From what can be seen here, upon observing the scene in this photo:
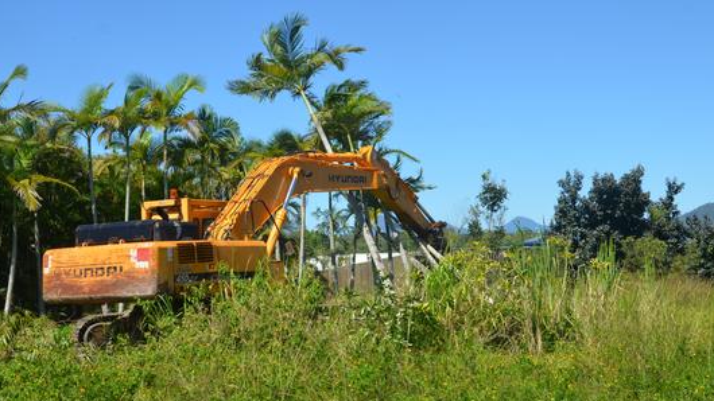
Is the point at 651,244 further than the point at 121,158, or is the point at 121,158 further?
the point at 121,158

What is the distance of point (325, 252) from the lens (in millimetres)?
39140

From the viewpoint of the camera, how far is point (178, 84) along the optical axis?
81.8ft

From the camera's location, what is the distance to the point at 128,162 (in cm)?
2571

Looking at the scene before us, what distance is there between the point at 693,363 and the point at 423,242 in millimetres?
11176

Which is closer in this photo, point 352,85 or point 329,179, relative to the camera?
point 329,179

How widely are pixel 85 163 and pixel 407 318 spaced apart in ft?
59.6

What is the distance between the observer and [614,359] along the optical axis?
33.1ft

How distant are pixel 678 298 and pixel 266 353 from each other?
5687 mm

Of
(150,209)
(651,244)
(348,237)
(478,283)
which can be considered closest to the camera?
(478,283)

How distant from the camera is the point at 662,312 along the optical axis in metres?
11.4

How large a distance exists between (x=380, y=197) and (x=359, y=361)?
386 inches

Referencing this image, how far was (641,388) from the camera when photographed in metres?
9.05

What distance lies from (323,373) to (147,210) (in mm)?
6370

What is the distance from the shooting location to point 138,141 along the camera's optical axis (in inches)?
1048

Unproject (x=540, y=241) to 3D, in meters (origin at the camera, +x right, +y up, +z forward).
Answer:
(2.67, -0.60, 13.82)

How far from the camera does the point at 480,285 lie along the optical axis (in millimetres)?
12418

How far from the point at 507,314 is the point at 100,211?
18.8 meters

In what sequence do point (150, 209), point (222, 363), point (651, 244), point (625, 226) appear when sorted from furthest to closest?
point (625, 226), point (651, 244), point (150, 209), point (222, 363)

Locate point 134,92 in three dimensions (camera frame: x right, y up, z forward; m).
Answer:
(-5.81, 2.83, 24.68)

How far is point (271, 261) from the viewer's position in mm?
14631

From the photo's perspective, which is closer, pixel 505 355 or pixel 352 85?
pixel 505 355

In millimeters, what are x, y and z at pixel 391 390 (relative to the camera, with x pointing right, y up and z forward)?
(336, -1865, 9299)
